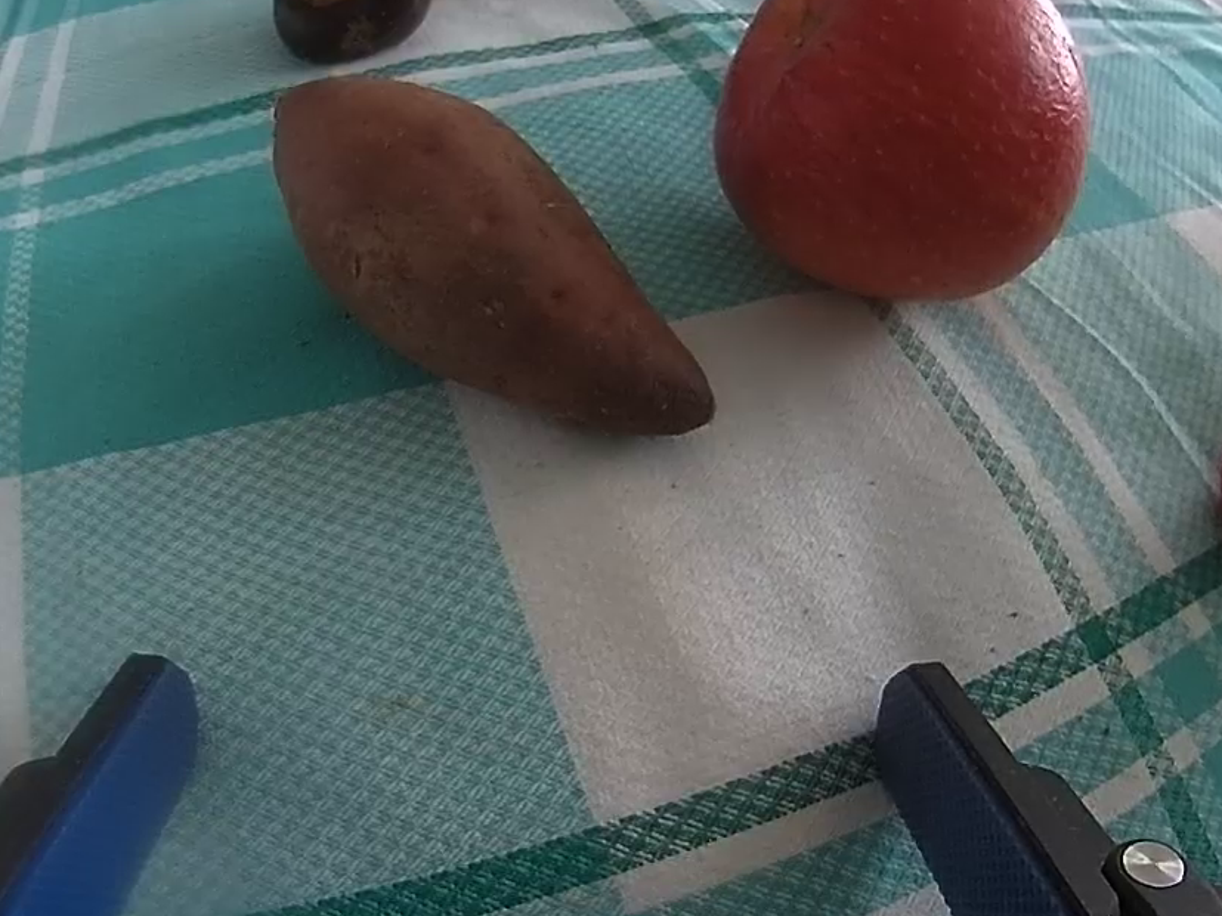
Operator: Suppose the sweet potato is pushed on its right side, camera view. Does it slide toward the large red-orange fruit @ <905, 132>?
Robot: no
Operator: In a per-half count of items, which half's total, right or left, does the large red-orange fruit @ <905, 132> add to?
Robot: right
